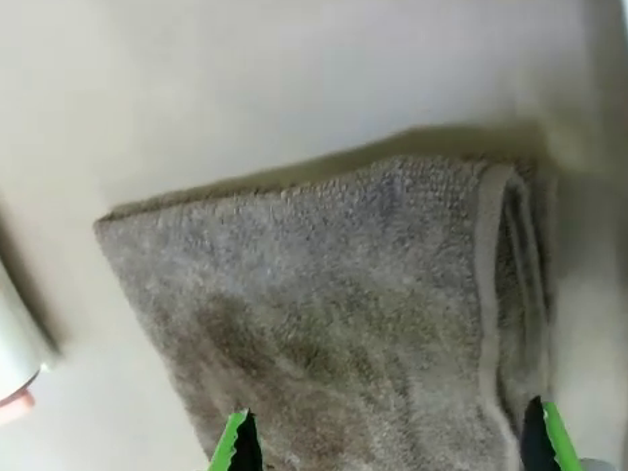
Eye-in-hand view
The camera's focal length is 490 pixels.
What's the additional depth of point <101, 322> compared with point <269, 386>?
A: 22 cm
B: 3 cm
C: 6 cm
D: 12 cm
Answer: B
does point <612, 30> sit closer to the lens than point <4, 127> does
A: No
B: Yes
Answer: B
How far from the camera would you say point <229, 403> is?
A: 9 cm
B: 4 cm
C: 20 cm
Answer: C
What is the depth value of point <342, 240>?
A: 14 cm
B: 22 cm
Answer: A
